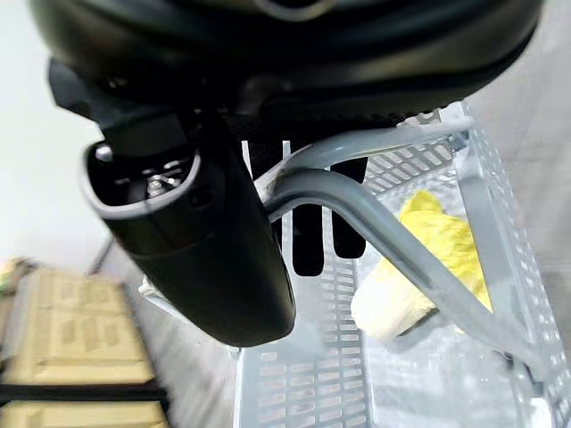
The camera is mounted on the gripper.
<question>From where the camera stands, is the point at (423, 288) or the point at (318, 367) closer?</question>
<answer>The point at (423, 288)</answer>
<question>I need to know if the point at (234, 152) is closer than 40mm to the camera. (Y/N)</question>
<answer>N</answer>
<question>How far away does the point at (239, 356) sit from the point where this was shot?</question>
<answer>264mm</answer>
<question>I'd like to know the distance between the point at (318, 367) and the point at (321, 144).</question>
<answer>295mm</answer>
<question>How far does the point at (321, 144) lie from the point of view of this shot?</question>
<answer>83mm</answer>
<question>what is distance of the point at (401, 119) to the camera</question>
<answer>77mm</answer>
